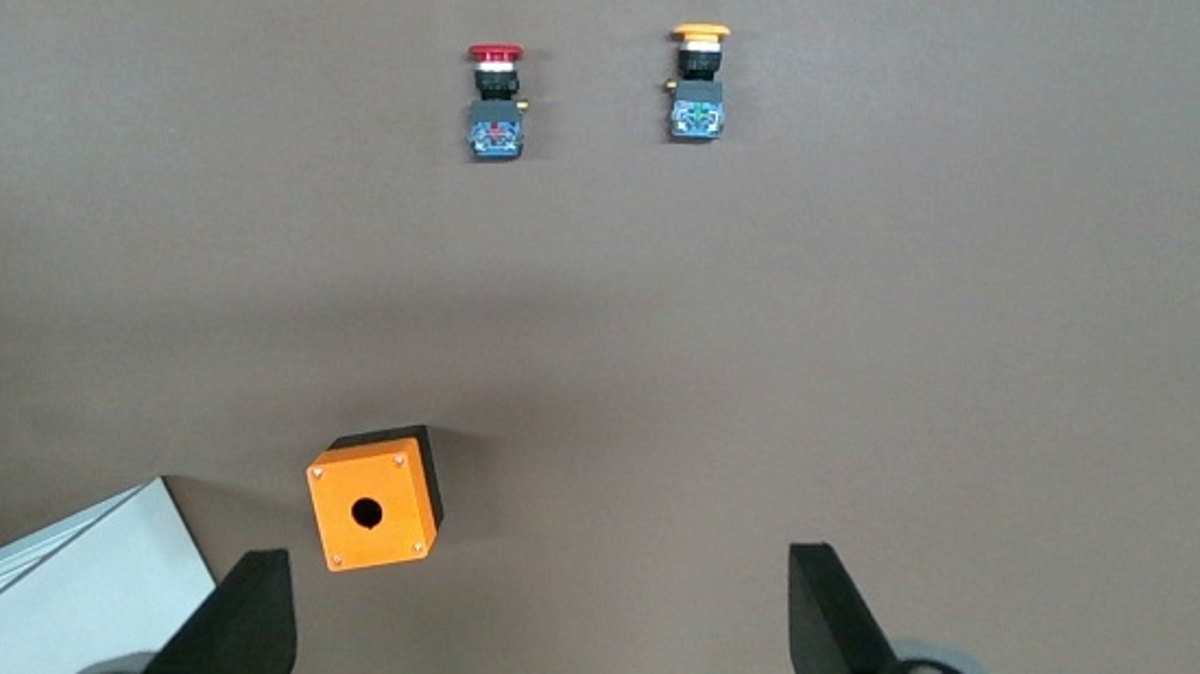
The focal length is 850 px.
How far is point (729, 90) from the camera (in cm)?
60.5
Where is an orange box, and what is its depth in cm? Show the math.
Position in the image: (376, 491)
Edge pixels: (365, 435), (386, 562)
Size in pixels = sqrt((386 - 365)^2 + (562 - 435)^2) = 129 px
Actual size: about 9.1 cm
Depth = focal length * actual size / size in pixels = 850 * 9.1 / 129 = 60.0 cm
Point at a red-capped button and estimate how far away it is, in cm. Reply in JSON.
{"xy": [487, 53], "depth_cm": 57.9}
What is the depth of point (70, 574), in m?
0.52
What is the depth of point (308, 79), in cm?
60.9
